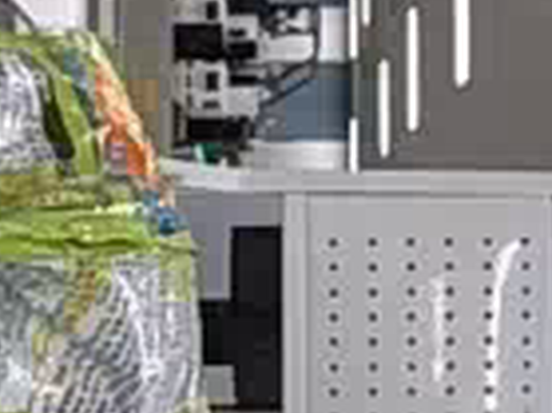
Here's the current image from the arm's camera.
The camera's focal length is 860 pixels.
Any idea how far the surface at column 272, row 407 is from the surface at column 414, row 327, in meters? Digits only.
1.072
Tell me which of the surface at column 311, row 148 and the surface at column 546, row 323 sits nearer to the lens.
surface at column 546, row 323
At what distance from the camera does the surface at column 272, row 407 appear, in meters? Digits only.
1.581
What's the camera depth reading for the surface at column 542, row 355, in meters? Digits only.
0.555
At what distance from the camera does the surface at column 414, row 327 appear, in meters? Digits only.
0.555
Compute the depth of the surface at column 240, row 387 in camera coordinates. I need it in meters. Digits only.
1.553
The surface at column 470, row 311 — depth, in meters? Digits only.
0.556
